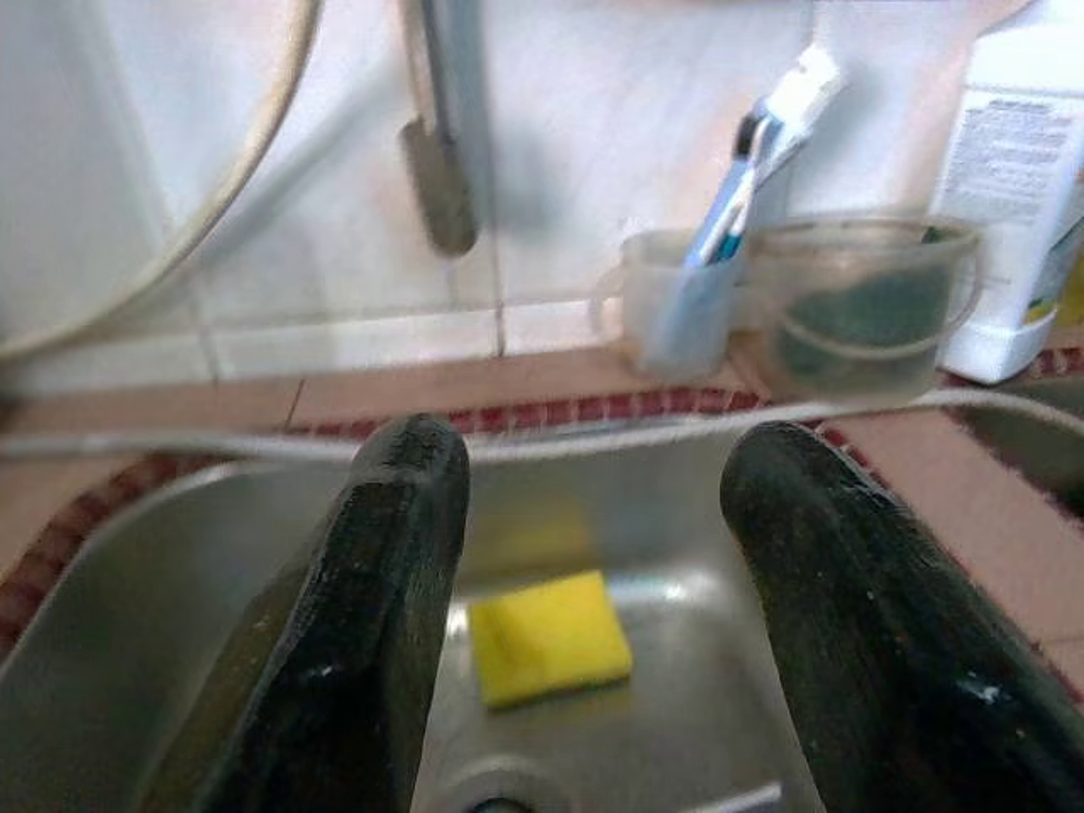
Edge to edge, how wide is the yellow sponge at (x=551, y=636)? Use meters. 0.092 m
